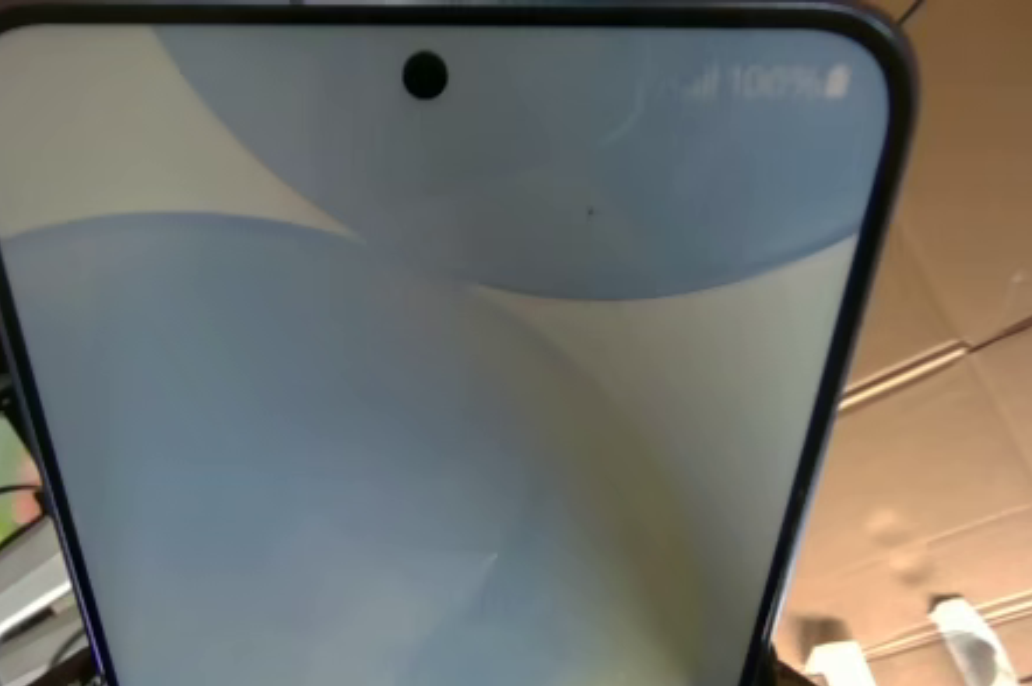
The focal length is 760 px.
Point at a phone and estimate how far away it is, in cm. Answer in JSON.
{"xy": [428, 257], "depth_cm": 6.3}
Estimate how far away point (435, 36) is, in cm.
5.6
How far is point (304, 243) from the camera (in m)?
0.063
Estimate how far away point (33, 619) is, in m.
0.597
